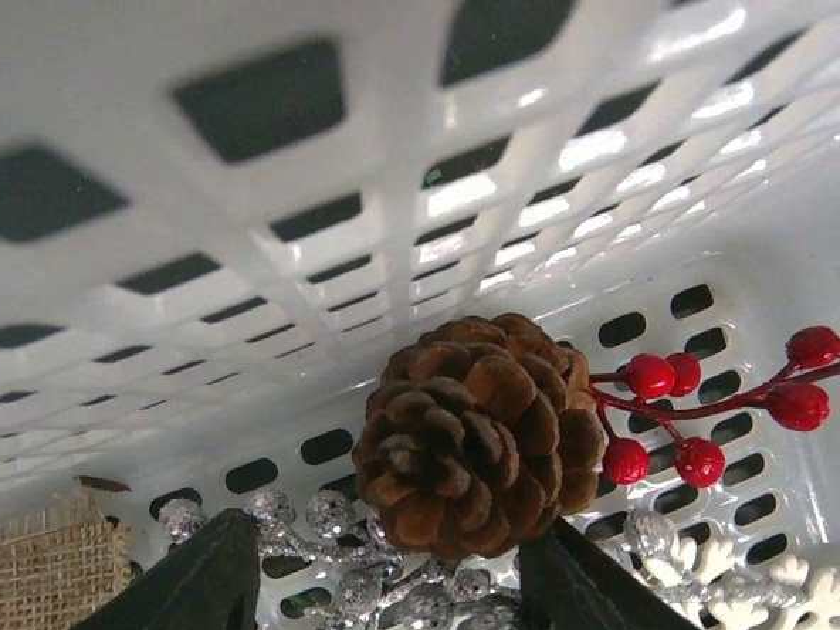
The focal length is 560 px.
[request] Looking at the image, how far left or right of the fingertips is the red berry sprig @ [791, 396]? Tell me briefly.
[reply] Best guess: 6.2 centimetres right.
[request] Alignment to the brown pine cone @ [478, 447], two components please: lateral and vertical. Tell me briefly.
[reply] The offset is 1.2 centimetres right and 2.7 centimetres up.
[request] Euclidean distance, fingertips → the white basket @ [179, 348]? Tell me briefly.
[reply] Estimated at 5.7 centimetres.
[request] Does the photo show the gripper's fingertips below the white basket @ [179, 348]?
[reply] Yes.
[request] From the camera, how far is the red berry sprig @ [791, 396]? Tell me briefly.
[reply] The depth is 8.5 centimetres.
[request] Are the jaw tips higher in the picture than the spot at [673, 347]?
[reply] No.
